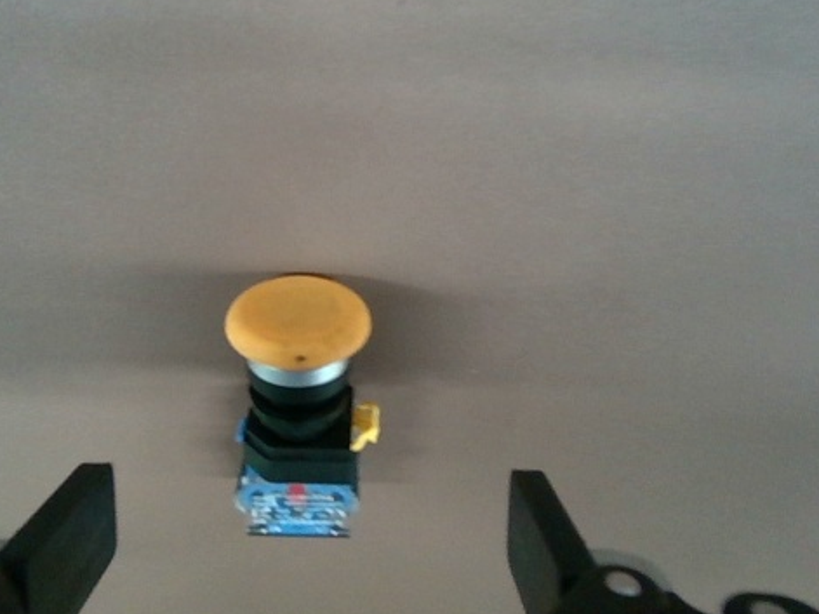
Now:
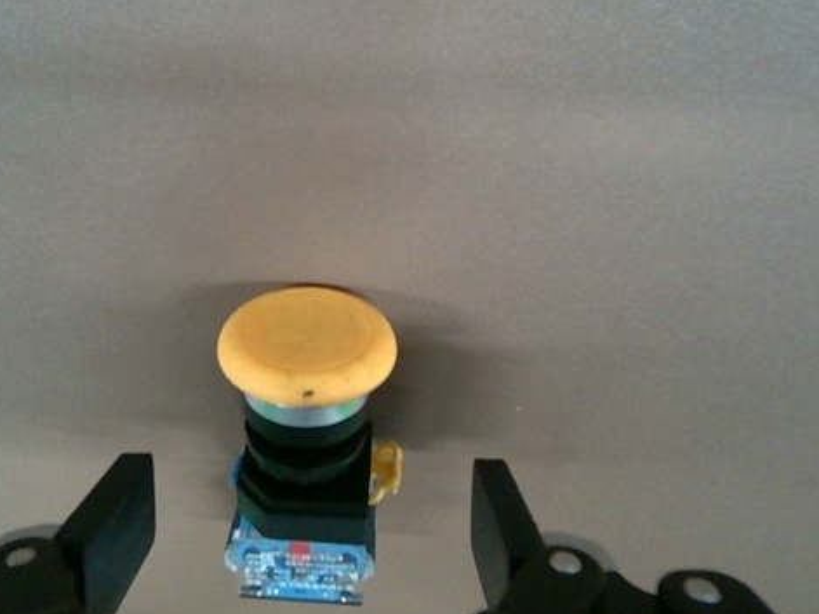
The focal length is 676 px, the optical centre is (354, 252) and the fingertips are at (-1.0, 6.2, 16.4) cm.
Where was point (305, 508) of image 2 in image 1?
[299, 455]
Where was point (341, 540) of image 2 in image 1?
[331, 481]
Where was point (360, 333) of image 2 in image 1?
[341, 310]
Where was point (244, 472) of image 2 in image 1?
[249, 428]
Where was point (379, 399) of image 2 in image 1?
[359, 356]
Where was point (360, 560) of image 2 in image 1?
[347, 498]
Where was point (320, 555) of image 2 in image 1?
[314, 495]
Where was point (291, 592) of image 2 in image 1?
[291, 528]
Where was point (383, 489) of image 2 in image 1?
[363, 437]
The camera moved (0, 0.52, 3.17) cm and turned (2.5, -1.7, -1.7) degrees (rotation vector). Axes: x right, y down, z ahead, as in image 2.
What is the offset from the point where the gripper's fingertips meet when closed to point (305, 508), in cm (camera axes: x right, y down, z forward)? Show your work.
In image 1: (299, 455)
Lens distortion: small, but the point shifts too little to triangulate reliably
Depth by eye ≈ 15.6 cm
Right of the camera = (x − centre x) × depth / focal length = (305 − 354) × 15.6 / 676 = -1.1 cm
Down from the camera = (y − centre y) × depth / focal length = (508 − 252) × 15.6 / 676 = 5.9 cm
From the fingertips = (right, down, depth) − fingertips = (-1.1, 5.9, 15.6) − (-1.0, 6.2, 16.4) = (-0.1, -0.3, -0.8) cm
Between the fingers? yes
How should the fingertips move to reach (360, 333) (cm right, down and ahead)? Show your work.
In image 1: (341, 310)
Lens distortion: small
With the camera's turn undone = (341, 310) rotated by (-2.5, 1.7, 1.7) degrees = (359, 340)
Disparity in y = 340 − 333 = 7 px, too small to triangulate
Depth by eye ≈ 14.6 cm
Right of the camera = (x − centre x) × depth / focal length = (360 − 354) × 14.6 / 676 = 0.1 cm
Down from the camera = (y − centre y) × depth / focal length = (333 − 252) × 14.6 / 676 = 1.7 cm
From the fingertips = (right, down, depth) − fingertips = (0.1, 1.7, 14.6) − (-1.0, 6.2, 16.4) = (1.1, -4.5, -1.8) cm
Between the fingers? no
